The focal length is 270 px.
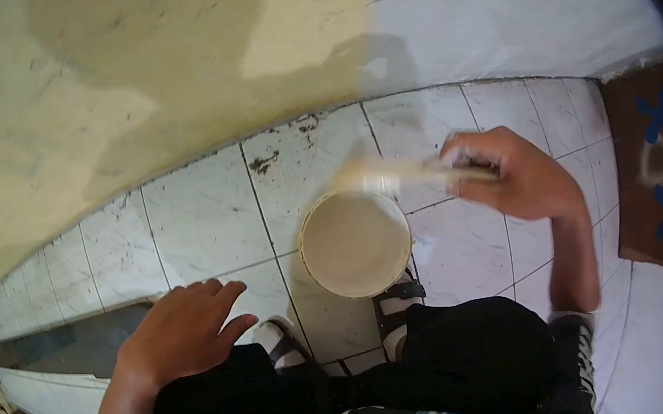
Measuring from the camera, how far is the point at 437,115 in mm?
630

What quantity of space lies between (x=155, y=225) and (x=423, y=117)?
2.418ft

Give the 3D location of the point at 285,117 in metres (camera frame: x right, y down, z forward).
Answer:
(-0.100, -0.204, 0.576)

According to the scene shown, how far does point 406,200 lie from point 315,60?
382mm

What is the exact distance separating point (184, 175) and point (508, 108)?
948mm

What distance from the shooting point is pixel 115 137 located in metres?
0.316

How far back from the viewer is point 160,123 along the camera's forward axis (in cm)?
36.1

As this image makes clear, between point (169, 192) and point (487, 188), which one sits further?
point (169, 192)

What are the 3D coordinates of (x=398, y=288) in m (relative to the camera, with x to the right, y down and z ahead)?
(0.150, 0.177, 0.555)

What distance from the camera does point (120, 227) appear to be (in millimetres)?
576

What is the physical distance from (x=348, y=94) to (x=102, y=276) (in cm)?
86.8

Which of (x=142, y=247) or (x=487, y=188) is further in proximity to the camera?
(x=142, y=247)

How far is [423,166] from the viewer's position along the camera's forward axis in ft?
0.813

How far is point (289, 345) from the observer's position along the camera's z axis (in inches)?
21.91

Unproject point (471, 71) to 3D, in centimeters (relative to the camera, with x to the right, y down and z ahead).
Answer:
(37.4, -36.2, 56.9)

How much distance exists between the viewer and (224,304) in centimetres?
24.3

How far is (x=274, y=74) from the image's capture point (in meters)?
0.375

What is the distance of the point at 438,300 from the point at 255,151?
0.576m

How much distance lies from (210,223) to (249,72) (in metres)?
0.376

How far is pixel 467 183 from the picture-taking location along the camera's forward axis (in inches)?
8.70
